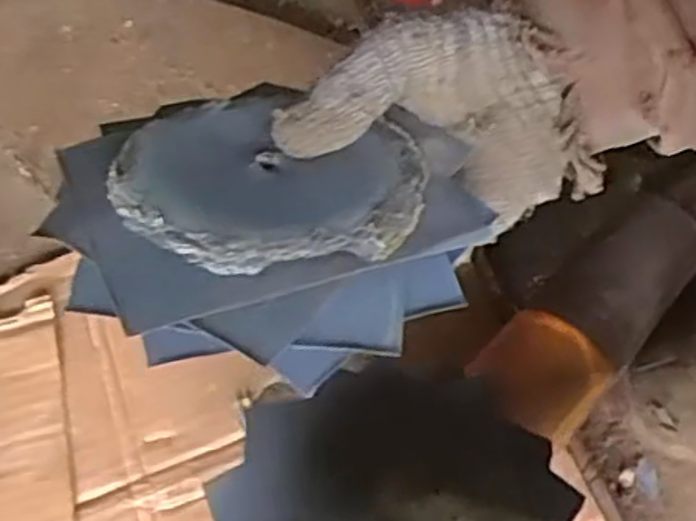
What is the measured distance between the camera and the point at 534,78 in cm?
36.0

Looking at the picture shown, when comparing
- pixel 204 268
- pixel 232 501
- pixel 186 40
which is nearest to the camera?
pixel 204 268

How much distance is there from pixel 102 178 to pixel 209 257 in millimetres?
66

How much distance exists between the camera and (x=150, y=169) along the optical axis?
0.341 meters

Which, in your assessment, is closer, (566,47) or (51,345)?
(566,47)

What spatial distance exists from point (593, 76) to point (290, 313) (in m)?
0.157

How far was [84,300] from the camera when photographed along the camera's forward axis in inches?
12.12

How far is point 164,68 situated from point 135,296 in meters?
0.340

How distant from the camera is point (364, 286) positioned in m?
0.319

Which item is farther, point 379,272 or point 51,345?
point 51,345

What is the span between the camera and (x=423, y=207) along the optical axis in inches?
13.53

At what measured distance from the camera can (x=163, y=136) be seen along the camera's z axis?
358 mm

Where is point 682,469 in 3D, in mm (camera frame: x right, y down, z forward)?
(186, 116, 496)

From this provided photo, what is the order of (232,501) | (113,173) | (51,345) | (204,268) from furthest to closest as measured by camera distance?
1. (51,345)
2. (232,501)
3. (113,173)
4. (204,268)

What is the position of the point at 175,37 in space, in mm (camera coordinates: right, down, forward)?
(-119, -154, 616)

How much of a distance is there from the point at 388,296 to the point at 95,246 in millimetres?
107

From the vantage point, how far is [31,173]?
590 millimetres

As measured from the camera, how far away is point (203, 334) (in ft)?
0.988

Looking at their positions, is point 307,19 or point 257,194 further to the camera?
point 307,19

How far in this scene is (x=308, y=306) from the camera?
1.023 feet

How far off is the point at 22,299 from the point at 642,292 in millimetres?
354

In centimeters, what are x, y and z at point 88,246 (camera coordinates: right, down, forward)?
(-9.3, -0.5, 32.1)

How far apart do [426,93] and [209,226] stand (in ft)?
0.366
